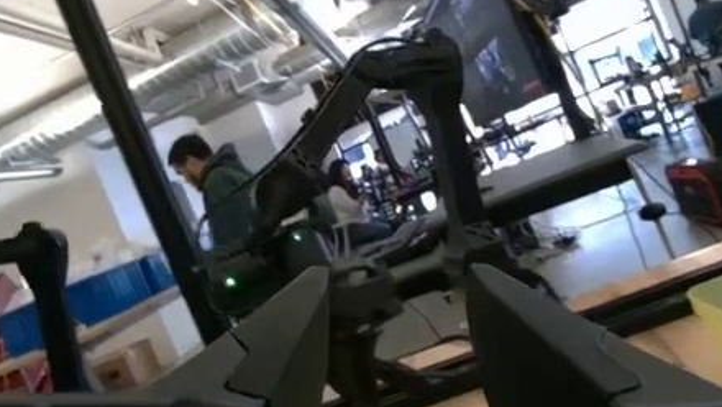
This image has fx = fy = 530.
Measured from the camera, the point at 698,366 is fifty-one centimetres away.
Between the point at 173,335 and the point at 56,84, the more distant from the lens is the point at 173,335.
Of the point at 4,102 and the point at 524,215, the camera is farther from the point at 4,102.
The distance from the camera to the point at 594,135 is one hundred thirty-six centimetres.
